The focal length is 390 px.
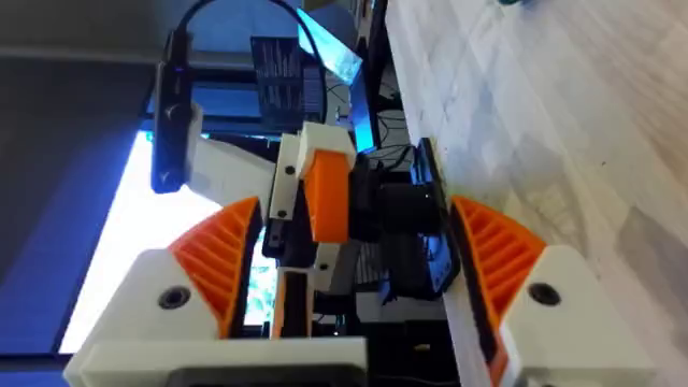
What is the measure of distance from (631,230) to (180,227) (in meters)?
2.332

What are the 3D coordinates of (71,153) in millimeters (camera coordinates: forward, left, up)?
(2394, 1692, 212)

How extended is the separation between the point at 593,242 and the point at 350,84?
990 mm

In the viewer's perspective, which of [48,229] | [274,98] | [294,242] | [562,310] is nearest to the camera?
[562,310]

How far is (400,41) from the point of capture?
688 mm

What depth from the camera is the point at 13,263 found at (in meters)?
1.994

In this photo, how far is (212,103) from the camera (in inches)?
103.02

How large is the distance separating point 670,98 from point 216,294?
0.697 ft

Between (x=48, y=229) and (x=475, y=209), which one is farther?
(x=48, y=229)

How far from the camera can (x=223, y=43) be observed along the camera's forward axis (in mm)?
2617

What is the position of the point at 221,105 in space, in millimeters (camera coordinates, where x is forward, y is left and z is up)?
(2612, 842, 546)

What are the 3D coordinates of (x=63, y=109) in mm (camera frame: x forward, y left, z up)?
(2569, 1865, 517)

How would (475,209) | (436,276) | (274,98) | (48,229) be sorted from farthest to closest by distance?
(48,229), (274,98), (436,276), (475,209)

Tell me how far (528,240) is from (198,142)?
0.317m

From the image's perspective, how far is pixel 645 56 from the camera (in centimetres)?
19.5

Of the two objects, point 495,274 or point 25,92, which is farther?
point 25,92

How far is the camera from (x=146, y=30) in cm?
264.1

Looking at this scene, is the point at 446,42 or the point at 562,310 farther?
the point at 446,42

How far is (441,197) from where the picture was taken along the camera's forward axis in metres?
0.452

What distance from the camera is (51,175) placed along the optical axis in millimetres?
2295

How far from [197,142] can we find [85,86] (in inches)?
115.43

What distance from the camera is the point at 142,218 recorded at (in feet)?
7.348

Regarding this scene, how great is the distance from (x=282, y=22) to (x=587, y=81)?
2.530 meters
